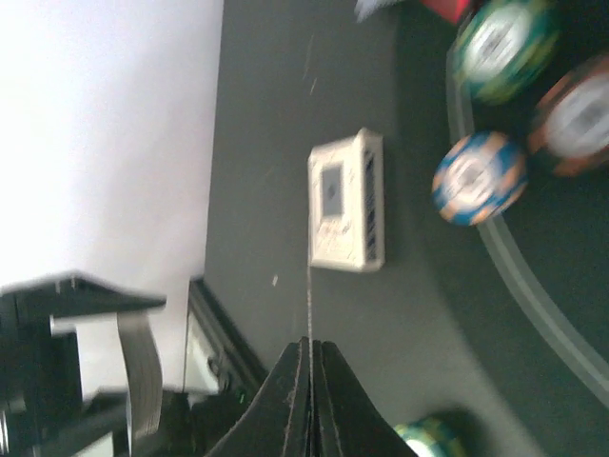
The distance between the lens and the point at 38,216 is 21.9 in.
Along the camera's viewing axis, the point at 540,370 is 6.7 in out.
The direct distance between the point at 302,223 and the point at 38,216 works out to 17.6 in.
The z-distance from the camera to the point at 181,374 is 30.0 in.
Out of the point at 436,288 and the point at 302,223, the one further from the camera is the point at 302,223.
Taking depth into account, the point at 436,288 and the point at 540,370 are 2.6 in apart.
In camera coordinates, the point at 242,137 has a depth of 18.8 in.
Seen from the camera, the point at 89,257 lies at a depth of 24.1 in.
